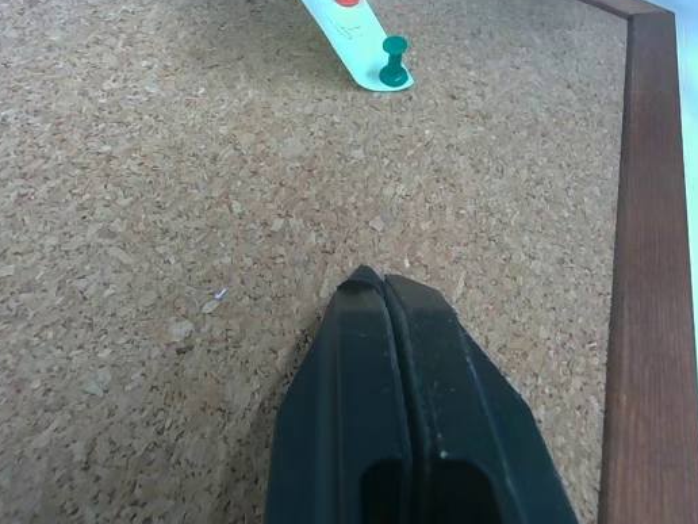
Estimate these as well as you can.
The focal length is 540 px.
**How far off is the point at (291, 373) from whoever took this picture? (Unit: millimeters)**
Roughly 93 mm.

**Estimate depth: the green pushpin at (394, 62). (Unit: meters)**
0.140 m.

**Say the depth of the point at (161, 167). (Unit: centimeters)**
Depth: 11.2 cm.

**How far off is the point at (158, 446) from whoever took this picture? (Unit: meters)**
The camera is 0.081 m from the point at (158, 446).

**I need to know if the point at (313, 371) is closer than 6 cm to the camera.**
No

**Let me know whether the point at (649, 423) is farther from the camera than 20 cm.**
No

